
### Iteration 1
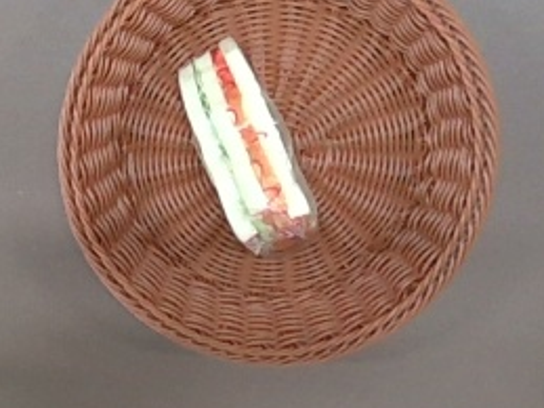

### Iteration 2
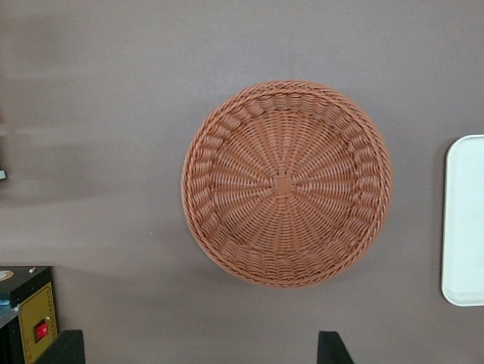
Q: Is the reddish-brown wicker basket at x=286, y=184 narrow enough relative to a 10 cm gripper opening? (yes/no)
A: no
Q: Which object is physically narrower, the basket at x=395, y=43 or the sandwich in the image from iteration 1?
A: the sandwich
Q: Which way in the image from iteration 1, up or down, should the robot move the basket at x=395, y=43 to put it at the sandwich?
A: down
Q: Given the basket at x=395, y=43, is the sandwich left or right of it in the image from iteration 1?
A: left
